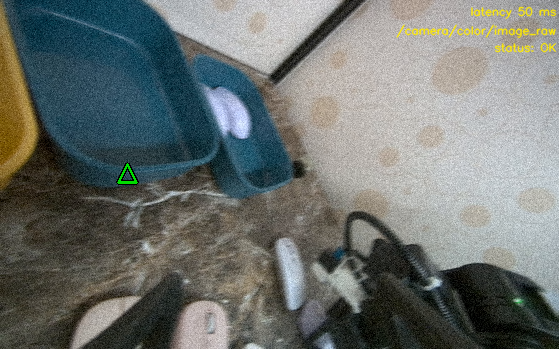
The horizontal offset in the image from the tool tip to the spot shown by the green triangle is 13.3 cm to the left.
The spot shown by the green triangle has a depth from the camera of 17.4 cm.
